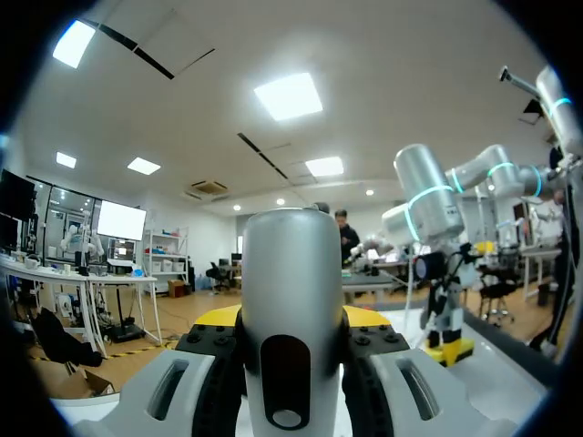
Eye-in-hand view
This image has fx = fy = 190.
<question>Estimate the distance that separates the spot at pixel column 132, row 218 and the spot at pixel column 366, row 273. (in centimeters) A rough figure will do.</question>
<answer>277 centimeters</answer>
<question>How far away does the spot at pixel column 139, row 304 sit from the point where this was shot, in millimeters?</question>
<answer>1532 millimeters</answer>
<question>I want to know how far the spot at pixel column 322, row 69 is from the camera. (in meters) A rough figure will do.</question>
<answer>1.41 meters</answer>
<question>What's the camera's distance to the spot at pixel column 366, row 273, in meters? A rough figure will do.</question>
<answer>2.12 meters</answer>
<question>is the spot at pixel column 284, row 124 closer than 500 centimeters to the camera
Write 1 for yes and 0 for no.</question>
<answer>1</answer>
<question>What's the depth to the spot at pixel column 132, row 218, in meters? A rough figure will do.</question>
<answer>1.56 meters</answer>
